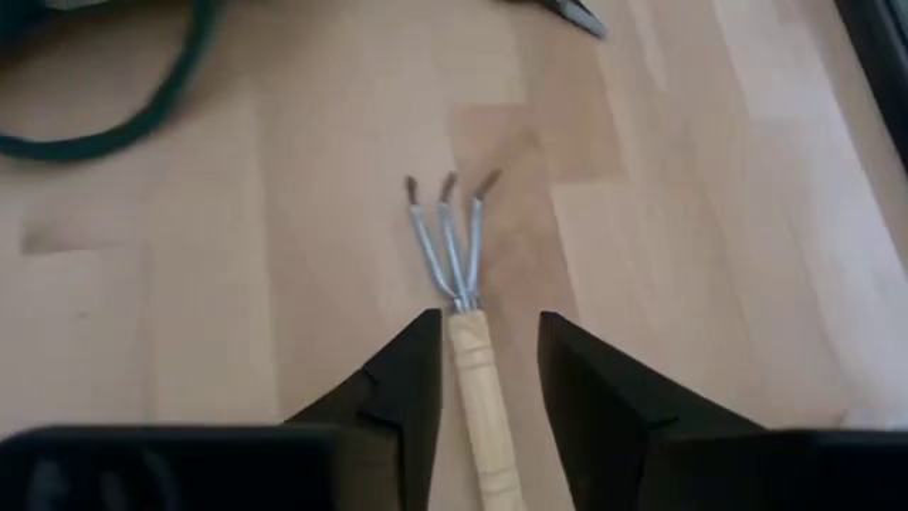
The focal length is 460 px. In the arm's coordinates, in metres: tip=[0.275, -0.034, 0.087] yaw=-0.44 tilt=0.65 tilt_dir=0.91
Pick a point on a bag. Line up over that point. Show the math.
Bag: pixel (39, 149)
Where the gripper would land: (439, 355)
Error right in the image ≈ -0.170 m
Error up in the image ≈ 0.081 m
Image right, in the arm's axes = (cos(yaw), sin(yaw)) = (cos(-0.44), sin(-0.44)) = (0.905, -0.426)
Image up, in the arm's axes = (-sin(yaw), cos(yaw)) = (0.426, 0.905)
Move = error right · image right + error up · image up = -0.170 · (0.905, -0.426) + 0.081 · (0.426, 0.905) = (-0.119, 0.146) m
Goal = tip + move = (0.275, -0.034) + (-0.119, 0.146) = (0.156, 0.112) m
Distance to move = √((-0.119)² + 0.146²) = 0.188 m
Lined up before the move (within 0.02 m)? 0.188 ≥ 0.02, so no
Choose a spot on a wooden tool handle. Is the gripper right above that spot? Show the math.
Wooden tool handle: pixel (468, 327)
Where the gripper would land: (439, 355)
Error right in the image ≈ 0.013 m
Error up in the image ≈ 0.013 m
Image right, in the arm's axes = (cos(yaw), sin(yaw)) = (cos(-0.44), sin(-0.44)) = (0.905, -0.426)
Image up, in the arm's axes = (-sin(yaw), cos(yaw)) = (0.426, 0.905)
Move = error right · image right + error up · image up = 0.013 · (0.905, -0.426) + 0.013 · (0.426, 0.905) = (0.017, 0.006) m
Goal = tip + move = (0.275, -0.034) + (0.017, 0.006) = (0.292, -0.028) m
Distance to move = √(0.017² + 0.006²) = 0.018 m
Lined up (within 0.02 m)? 0.018 < 0.02, so yes
